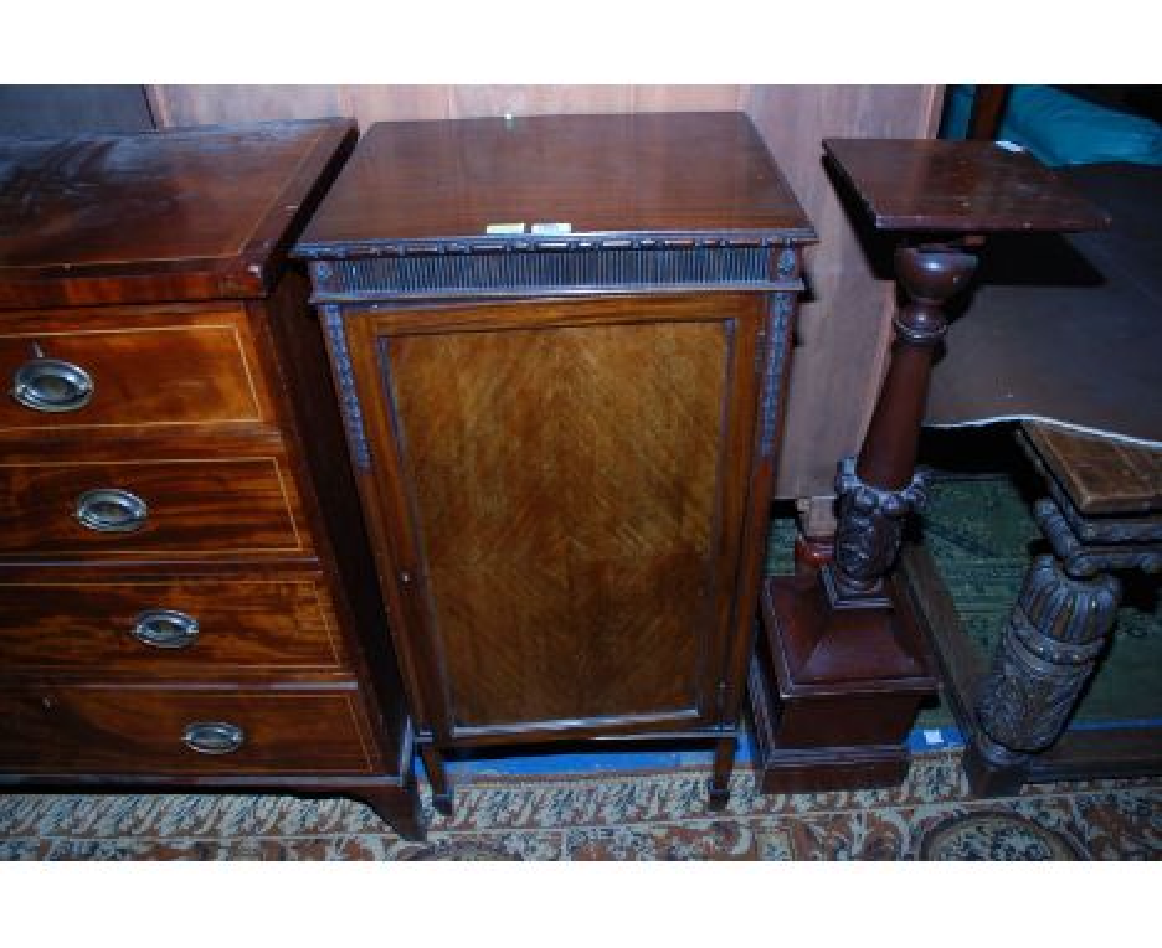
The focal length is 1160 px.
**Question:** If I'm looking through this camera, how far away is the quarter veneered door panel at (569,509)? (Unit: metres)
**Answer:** About 1.57 metres

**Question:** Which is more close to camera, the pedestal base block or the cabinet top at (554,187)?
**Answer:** The cabinet top

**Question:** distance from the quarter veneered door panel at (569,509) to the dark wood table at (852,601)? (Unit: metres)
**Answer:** About 0.57 metres

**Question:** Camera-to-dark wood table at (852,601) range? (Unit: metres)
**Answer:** About 1.88 metres

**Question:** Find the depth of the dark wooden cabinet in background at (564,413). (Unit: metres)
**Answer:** About 1.49 metres

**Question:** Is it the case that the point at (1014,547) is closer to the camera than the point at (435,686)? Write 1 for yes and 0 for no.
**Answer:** 0

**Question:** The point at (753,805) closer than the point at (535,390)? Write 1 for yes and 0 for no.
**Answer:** 0

